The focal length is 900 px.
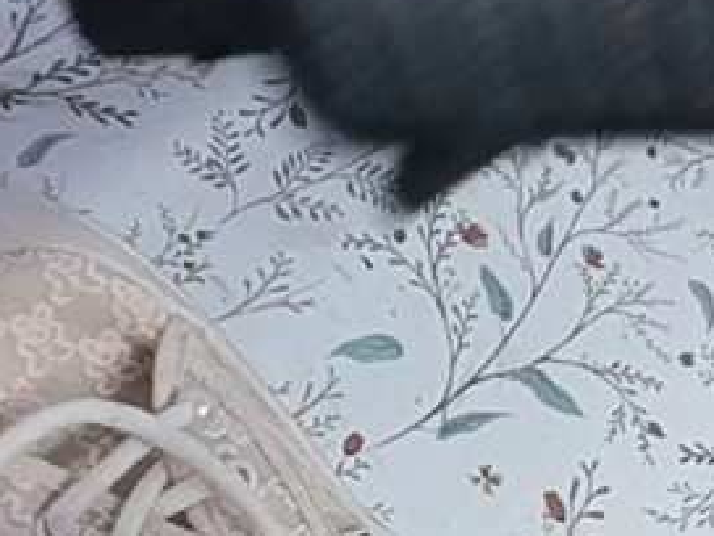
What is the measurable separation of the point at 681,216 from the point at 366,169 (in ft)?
0.527

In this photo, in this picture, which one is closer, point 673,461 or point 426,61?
point 426,61

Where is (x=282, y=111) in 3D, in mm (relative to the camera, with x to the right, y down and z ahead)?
(-29, -58, 334)

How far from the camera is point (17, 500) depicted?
16.7cm

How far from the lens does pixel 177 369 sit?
0.201 metres

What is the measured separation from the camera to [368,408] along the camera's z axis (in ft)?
0.897

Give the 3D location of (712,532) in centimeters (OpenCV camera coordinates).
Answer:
(12.5, 9.7, 29.5)

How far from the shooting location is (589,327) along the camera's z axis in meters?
0.332

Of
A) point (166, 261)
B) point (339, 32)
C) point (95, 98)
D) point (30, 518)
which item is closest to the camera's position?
point (339, 32)

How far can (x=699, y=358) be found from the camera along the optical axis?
346 mm

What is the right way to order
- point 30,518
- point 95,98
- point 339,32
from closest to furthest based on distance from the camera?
point 339,32, point 30,518, point 95,98

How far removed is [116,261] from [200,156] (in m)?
0.102

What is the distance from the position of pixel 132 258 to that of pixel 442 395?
118 mm

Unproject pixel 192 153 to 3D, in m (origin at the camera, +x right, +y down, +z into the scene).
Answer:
(-0.057, -0.039, 0.304)

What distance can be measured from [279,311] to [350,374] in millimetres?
30

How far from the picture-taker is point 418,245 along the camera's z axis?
1.056 ft

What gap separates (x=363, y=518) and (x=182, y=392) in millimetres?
49

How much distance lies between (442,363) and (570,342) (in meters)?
0.058

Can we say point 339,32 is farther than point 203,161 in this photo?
No

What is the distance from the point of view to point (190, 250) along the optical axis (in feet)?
0.921

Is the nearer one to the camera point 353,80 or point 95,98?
point 353,80

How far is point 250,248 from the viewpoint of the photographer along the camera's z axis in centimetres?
29.1

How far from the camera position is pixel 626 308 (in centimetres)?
34.6
